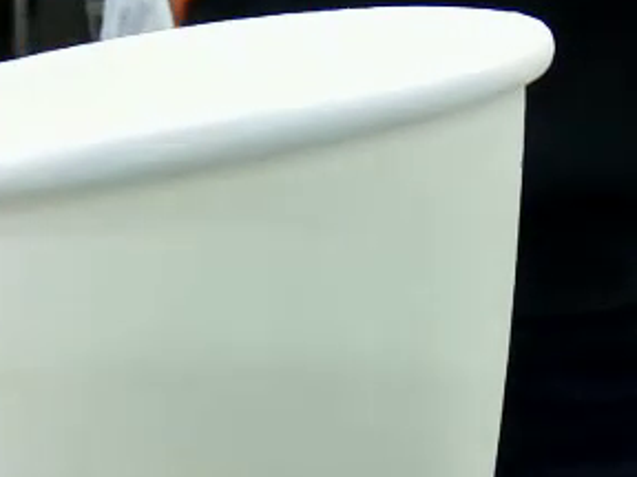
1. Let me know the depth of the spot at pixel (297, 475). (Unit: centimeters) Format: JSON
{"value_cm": 6.6}
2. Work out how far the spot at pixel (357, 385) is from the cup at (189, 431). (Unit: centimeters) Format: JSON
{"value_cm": 1.4}
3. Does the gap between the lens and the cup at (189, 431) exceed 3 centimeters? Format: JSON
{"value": true}
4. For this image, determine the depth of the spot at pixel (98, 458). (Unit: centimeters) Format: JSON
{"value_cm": 6.2}
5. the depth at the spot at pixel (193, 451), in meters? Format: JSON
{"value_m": 0.062}
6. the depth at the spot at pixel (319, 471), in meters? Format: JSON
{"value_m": 0.067}
